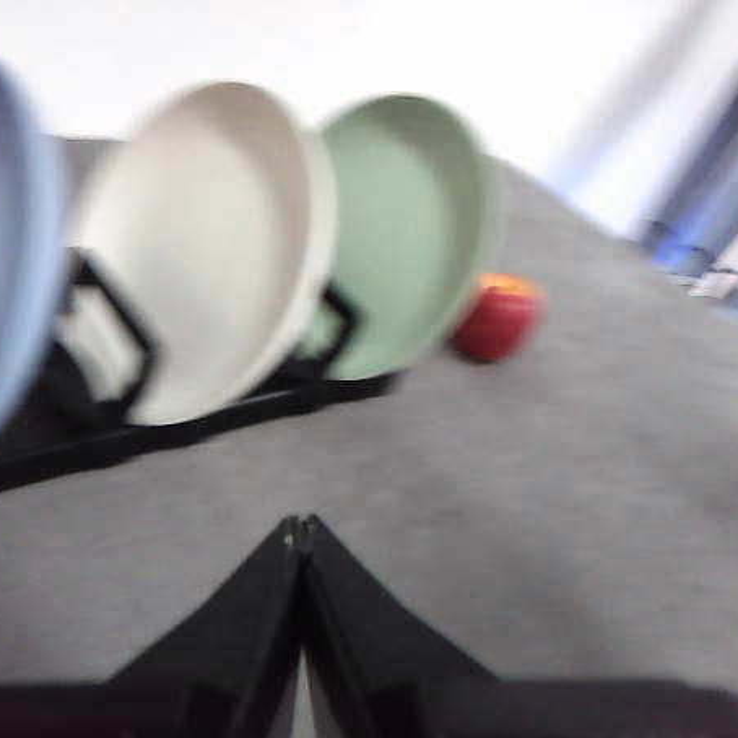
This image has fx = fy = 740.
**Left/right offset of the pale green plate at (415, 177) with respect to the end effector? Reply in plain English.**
From here, 8.0 cm right.

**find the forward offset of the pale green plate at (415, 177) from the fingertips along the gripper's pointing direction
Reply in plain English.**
Around 43.4 cm forward.

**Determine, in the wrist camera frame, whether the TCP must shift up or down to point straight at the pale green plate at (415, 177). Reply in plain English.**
Up, as the camera sees it.

